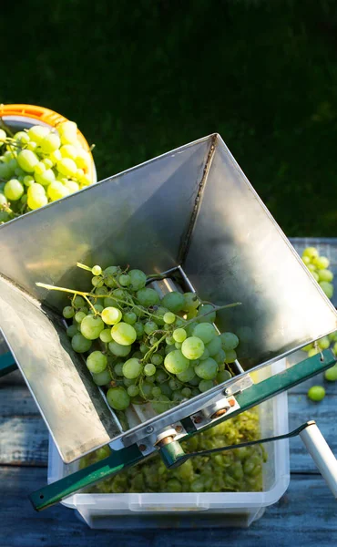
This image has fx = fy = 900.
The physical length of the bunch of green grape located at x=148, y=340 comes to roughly 256 millimeters.
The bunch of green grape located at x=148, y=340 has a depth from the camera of 1090 millimeters.
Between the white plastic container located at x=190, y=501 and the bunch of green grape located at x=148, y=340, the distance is 236 millimeters.
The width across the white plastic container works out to 288 millimeters.
